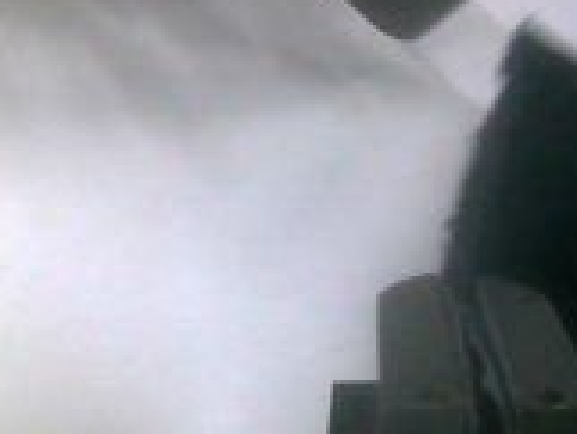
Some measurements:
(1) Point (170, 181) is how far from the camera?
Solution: About 18.9 centimetres.
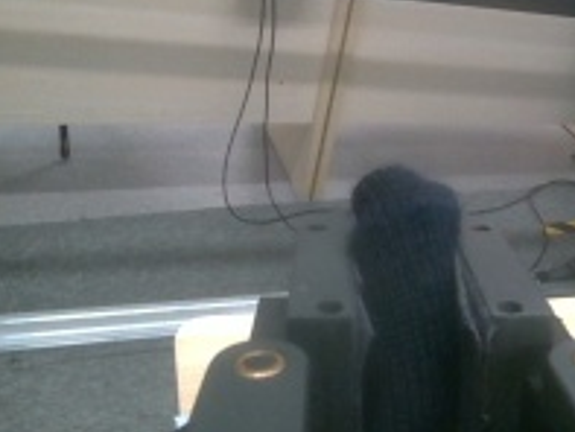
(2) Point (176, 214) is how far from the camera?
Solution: About 160.6 centimetres.
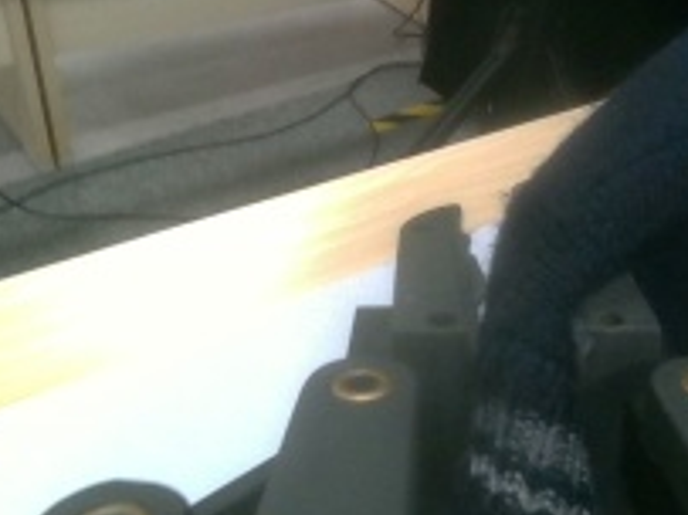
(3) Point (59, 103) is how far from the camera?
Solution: About 148.2 centimetres.
